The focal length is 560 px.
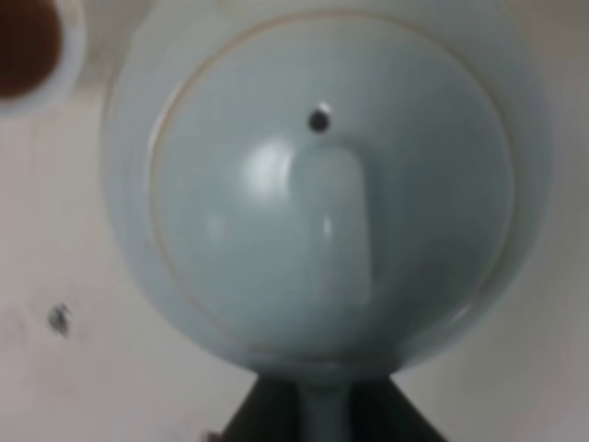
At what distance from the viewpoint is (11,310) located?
231mm

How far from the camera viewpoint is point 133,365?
0.25m

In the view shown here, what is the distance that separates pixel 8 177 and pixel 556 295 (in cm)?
27.4

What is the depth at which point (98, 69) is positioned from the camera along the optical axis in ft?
0.74

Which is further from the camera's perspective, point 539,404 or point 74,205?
point 539,404

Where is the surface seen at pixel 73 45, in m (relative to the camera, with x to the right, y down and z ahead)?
(-0.087, -0.069, 0.221)

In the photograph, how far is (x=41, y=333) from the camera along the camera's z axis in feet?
0.77

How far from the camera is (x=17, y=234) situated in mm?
227

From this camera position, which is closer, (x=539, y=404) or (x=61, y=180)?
(x=61, y=180)

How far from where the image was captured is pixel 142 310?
245mm

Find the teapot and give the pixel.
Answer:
[323, 183]

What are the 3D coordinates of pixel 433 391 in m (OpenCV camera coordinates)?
(0.071, 0.088, 0.294)

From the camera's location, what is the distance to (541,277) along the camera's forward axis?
0.30 metres

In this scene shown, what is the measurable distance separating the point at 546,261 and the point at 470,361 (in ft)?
0.22

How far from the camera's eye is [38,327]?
0.23 meters

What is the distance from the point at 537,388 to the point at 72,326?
0.803 ft

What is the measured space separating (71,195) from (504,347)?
229 mm
